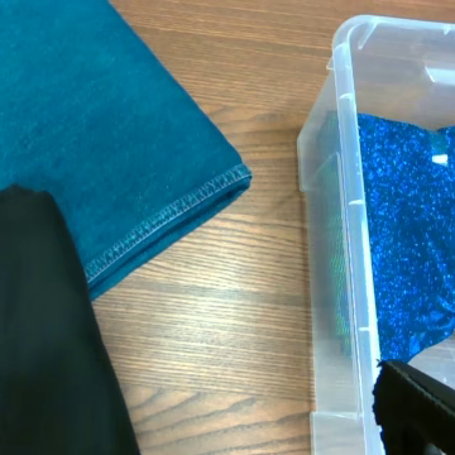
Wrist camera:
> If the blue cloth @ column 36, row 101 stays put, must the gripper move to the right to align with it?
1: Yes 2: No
2
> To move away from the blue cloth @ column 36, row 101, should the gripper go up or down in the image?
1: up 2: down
2
